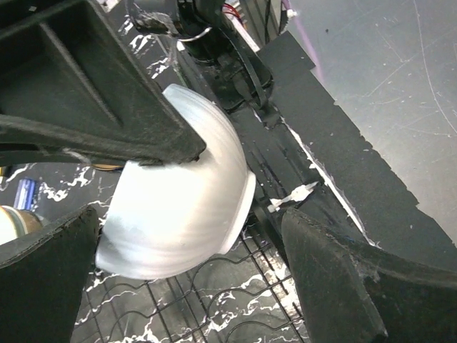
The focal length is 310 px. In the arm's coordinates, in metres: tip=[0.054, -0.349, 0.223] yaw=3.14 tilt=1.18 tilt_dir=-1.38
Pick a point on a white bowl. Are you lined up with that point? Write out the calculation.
White bowl: pixel (180, 206)
Going straight down, the gripper lands at: (189, 211)
Gap right in the image ≈ 0.002 m
Gap up in the image ≈ 0.000 m
Image right, in the arm's axes = (cos(yaw), sin(yaw)) = (cos(3.14), sin(3.14)) = (-1.000, 0.002)
Image up, in the arm's axes = (-sin(yaw), cos(yaw)) = (-0.002, -1.000)
Move = gap right * image right + gap up * image up = 0.002 * (-1.000, 0.002) + 0.000 * (-0.002, -1.000) = (-0.002, 0.000) m
New position = tip + move = (0.054, -0.349) + (-0.002, 0.000) = (0.052, -0.349) m
Length of the move = sqrt((-0.002)^2 + 0.000^2) = 0.002 m
Lined up (within 0.02 m)? 0.002 < 0.02, so yes
